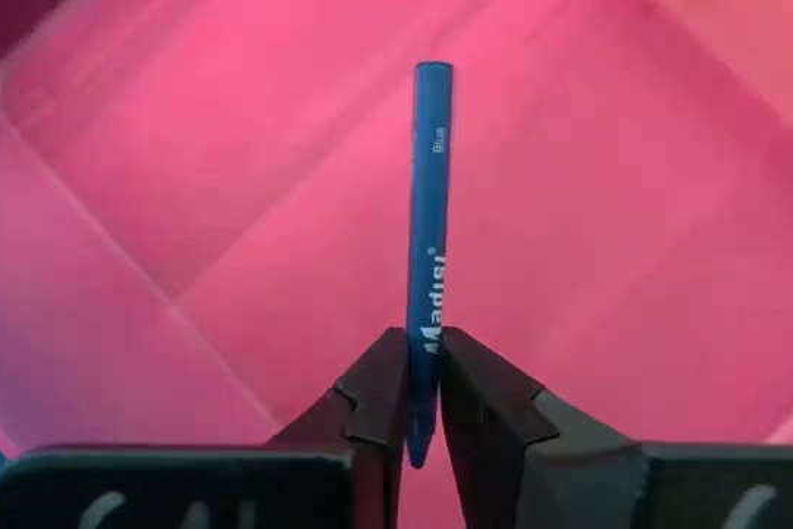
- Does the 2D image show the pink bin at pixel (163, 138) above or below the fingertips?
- The pink bin at pixel (163, 138) appears above the fingertips in the 2D image.
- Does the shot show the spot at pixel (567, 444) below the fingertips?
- Yes.
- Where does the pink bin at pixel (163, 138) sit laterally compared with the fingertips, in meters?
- In the left-right direction, the pink bin at pixel (163, 138) is displaced from the claw by 0.078 m to the left.
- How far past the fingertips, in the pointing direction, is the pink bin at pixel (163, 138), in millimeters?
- Along the gripper's pointing direction, the pink bin at pixel (163, 138) lies ahead of the fingertips by 51 mm.
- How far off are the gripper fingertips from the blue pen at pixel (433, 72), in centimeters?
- Measured from the fingertips, the blue pen at pixel (433, 72) is 6.0 cm away.
